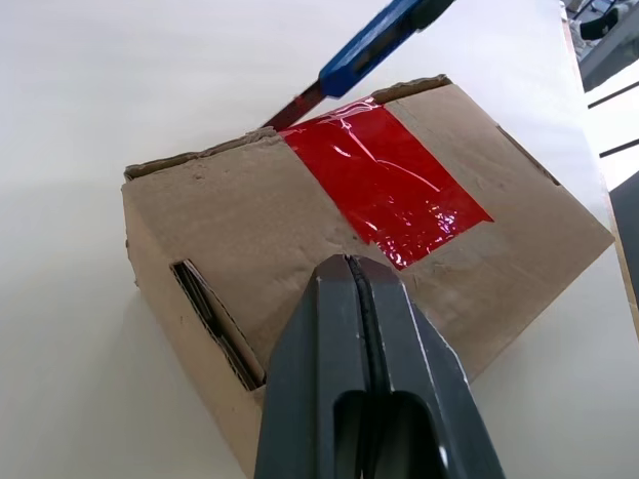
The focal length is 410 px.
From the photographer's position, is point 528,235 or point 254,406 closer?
point 254,406

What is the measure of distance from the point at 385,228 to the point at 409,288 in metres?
0.020

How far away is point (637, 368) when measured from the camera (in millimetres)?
220

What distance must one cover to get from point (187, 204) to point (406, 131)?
0.085m

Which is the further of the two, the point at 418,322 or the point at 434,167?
the point at 434,167

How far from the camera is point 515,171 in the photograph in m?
0.154

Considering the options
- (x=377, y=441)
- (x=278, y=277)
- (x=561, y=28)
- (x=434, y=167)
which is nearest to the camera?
(x=377, y=441)

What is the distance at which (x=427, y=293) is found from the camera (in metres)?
0.114

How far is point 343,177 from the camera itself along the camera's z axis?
0.413ft

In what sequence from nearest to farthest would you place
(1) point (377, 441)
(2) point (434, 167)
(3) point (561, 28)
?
(1) point (377, 441), (2) point (434, 167), (3) point (561, 28)

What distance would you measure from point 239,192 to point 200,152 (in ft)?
0.060

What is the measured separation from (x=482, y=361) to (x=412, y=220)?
0.045 meters

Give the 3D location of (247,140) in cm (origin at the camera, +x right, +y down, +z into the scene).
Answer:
(-2.2, -3.1, 12.7)

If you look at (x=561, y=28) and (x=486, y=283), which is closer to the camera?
(x=486, y=283)

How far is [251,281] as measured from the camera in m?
0.101

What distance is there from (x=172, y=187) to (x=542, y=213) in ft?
0.411

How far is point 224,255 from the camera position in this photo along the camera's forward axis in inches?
4.04

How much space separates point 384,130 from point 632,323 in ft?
0.694

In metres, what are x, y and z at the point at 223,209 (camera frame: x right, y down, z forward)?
(-0.026, -0.008, 0.110)

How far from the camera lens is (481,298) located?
4.59 inches

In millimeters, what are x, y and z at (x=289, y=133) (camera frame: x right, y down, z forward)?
(-10, -34, 131)

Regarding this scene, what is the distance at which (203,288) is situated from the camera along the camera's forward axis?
0.097 meters

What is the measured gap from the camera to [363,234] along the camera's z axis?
4.60 inches
